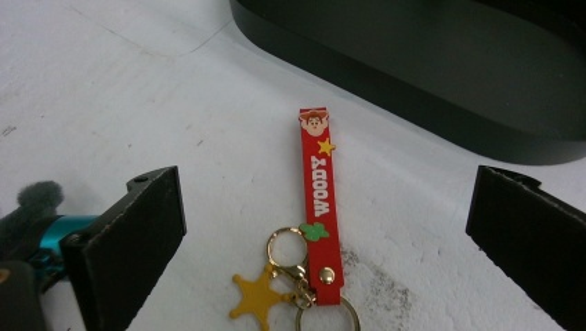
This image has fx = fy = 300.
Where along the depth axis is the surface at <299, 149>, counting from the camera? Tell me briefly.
Somewhere near 18.3 centimetres.

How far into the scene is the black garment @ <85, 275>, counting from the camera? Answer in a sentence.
I don't see a black garment.

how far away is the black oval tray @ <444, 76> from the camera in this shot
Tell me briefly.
Somewhere near 20.4 centimetres.

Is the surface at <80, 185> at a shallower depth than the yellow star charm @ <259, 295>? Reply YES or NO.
NO

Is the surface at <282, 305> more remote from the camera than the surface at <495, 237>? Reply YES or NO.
YES

